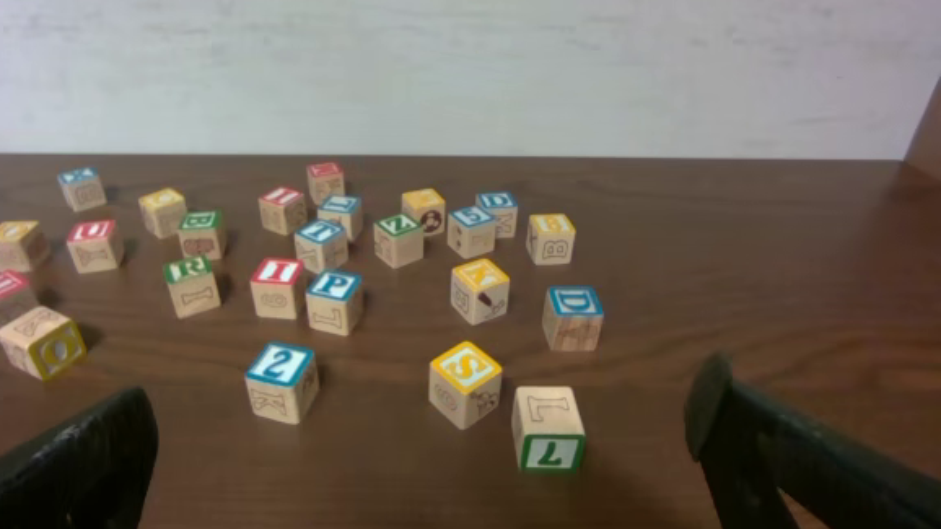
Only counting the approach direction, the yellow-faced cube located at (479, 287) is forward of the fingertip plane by 0.231 metres.
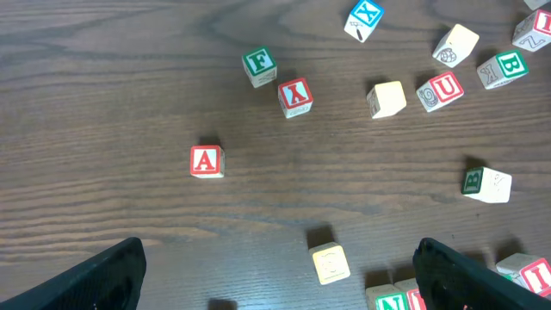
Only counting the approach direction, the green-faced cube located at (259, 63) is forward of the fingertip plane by 0.250 metres.
